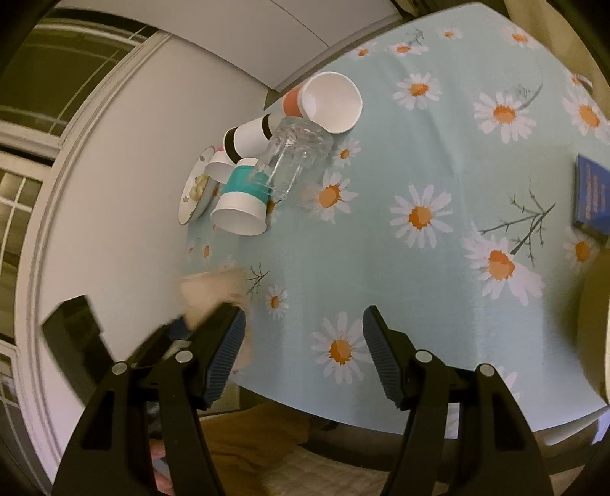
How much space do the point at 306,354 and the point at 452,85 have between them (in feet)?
1.04

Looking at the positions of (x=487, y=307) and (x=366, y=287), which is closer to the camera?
(x=487, y=307)

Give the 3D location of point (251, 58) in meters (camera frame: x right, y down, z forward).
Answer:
(-0.312, -1.213, 1.052)

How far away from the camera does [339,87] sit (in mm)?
209

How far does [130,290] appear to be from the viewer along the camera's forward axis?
0.63 metres

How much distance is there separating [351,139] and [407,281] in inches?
6.63

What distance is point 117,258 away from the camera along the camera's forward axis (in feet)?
2.00

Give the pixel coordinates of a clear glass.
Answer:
(289, 160)

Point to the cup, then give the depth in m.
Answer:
(239, 213), 0.276 m

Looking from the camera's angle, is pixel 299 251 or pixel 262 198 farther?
pixel 262 198

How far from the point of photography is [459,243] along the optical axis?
0.14m

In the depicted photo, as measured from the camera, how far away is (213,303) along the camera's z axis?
167mm

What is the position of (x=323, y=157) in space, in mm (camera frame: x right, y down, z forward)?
(23, -106, 242)

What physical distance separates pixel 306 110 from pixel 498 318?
0.25 m

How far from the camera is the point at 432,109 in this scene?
17.1cm

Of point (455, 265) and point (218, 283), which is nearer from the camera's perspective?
point (455, 265)

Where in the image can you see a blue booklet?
[592, 194]

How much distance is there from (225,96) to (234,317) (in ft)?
4.54

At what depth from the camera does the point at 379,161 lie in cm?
20.8

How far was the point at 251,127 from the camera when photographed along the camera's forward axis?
29.8cm
